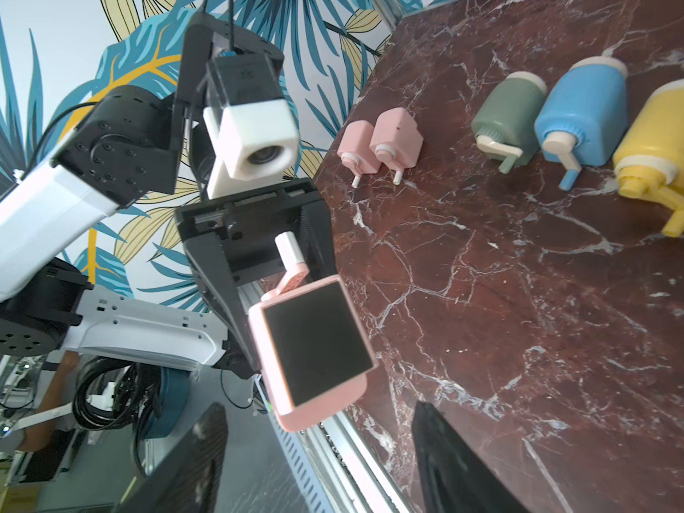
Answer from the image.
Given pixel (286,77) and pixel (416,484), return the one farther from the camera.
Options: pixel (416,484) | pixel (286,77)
pixel (286,77)
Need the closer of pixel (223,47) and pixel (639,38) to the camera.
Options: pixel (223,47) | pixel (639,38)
pixel (223,47)
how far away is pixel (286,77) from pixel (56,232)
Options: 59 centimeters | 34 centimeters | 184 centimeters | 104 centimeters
59 centimeters
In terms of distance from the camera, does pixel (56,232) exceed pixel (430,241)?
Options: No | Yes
No
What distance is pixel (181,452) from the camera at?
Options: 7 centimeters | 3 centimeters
7 centimeters
